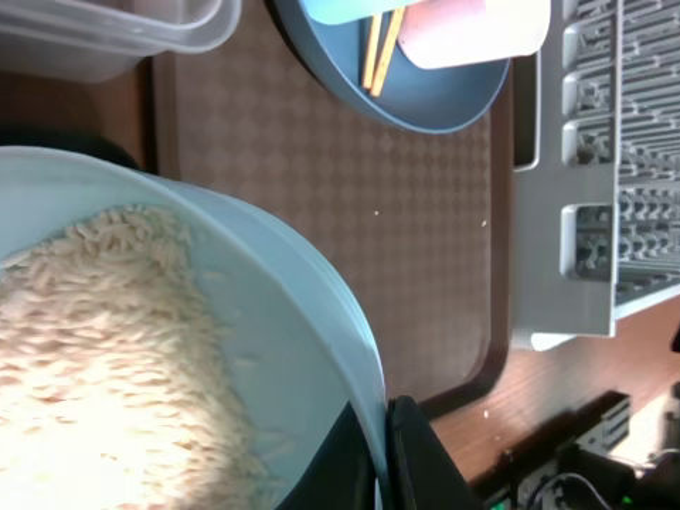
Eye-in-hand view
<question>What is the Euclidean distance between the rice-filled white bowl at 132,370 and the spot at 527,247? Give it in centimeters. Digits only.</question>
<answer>36.4</answer>
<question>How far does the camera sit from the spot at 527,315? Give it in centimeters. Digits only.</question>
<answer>40.6</answer>
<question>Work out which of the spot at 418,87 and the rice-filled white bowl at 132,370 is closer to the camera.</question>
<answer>rice-filled white bowl at 132,370</answer>
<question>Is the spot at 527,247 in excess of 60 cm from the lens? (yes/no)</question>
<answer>no</answer>
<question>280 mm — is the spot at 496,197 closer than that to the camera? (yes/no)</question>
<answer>no</answer>
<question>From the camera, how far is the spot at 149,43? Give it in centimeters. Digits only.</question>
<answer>15.0</answer>
